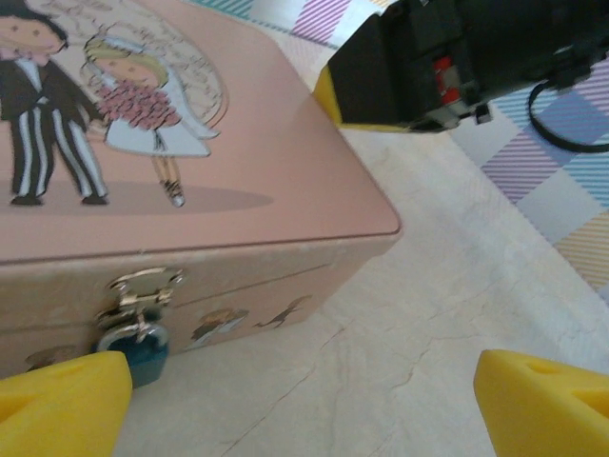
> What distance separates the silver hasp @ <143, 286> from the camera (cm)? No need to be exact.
11
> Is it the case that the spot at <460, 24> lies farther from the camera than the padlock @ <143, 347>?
yes
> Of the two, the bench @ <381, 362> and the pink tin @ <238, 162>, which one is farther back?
bench
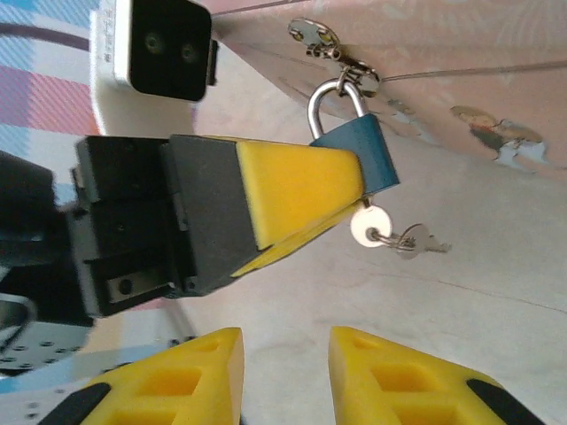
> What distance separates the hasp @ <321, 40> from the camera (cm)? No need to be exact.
11
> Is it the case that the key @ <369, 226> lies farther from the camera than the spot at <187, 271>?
no
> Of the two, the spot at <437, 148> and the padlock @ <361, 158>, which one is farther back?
spot at <437, 148>
